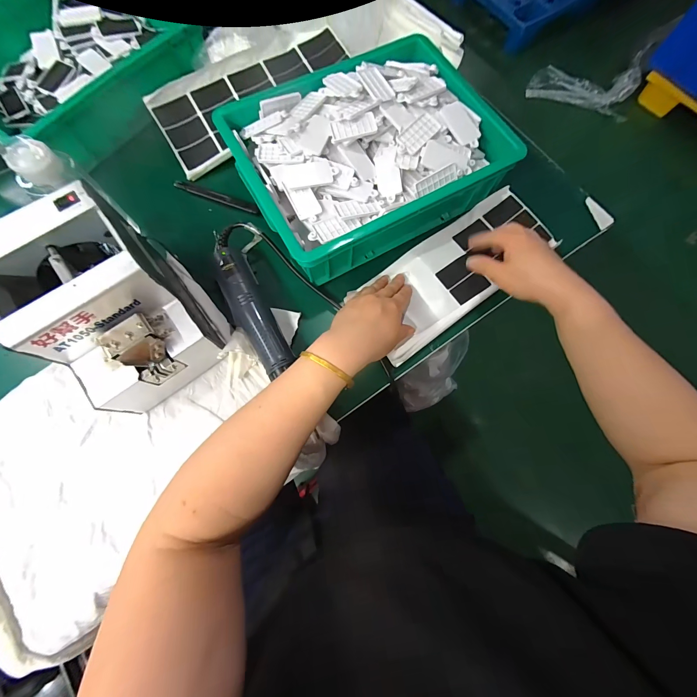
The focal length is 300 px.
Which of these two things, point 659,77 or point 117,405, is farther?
point 659,77

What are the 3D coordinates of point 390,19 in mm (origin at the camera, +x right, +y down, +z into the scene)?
(73, -573, 528)

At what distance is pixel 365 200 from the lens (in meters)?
0.401

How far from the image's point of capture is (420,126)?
397 millimetres

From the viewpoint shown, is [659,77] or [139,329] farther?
[659,77]

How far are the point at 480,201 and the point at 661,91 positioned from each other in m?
1.722

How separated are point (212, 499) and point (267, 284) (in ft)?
0.888

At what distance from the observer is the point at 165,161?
462 mm

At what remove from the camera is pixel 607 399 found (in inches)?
13.16

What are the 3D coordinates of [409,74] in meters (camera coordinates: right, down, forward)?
(0.086, -0.388, 0.429)

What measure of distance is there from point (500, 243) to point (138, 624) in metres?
0.477

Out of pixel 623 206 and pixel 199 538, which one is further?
pixel 623 206

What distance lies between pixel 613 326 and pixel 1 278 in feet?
1.977

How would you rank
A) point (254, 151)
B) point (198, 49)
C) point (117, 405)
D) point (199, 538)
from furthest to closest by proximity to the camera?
1. point (198, 49)
2. point (254, 151)
3. point (117, 405)
4. point (199, 538)

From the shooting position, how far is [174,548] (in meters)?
0.220

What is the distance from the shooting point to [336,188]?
1.308 feet

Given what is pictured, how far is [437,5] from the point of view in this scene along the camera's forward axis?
5.007 ft

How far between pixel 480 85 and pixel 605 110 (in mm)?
565

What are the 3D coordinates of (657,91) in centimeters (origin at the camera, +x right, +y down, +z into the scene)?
(135.7, -112.8, 132.8)

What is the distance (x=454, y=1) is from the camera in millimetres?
1466

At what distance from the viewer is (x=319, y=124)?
15.90 inches

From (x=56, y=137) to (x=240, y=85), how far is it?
262 millimetres

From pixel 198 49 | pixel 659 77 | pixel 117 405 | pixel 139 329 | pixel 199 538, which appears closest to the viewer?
pixel 199 538
